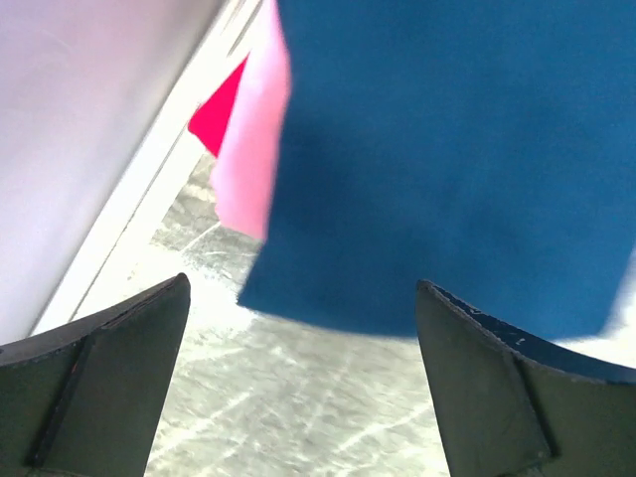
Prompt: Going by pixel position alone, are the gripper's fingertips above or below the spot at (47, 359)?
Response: above

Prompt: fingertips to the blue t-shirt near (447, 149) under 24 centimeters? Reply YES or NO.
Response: YES

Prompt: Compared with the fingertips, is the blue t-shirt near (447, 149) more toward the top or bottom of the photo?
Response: top

